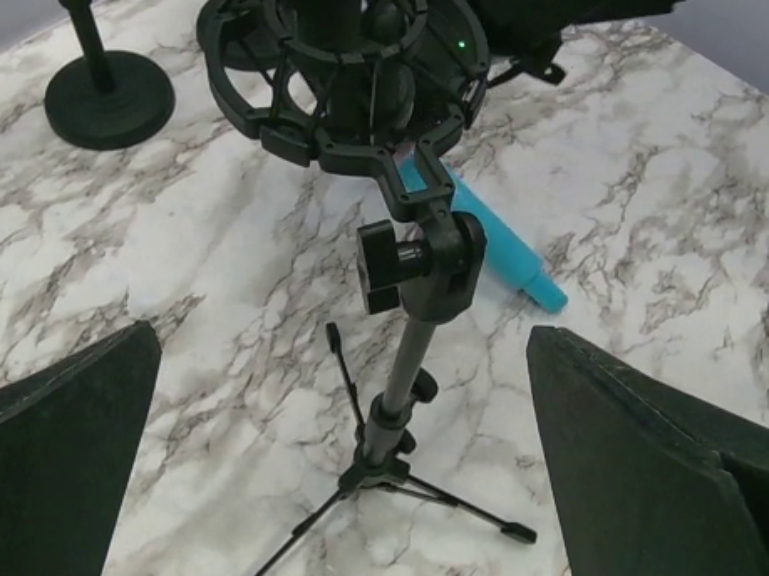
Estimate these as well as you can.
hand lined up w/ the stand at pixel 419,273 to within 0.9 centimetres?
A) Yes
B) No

B) No

